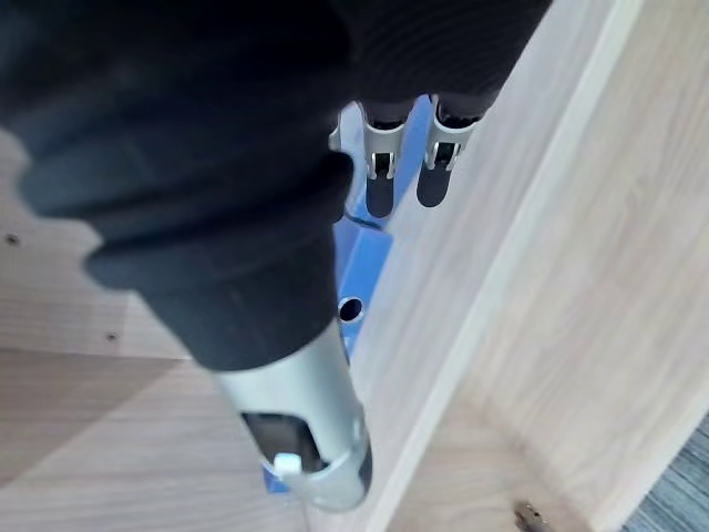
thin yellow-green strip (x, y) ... Not found
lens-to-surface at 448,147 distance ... 14 cm
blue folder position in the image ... 366,266
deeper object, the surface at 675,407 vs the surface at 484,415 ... The surface at 484,415
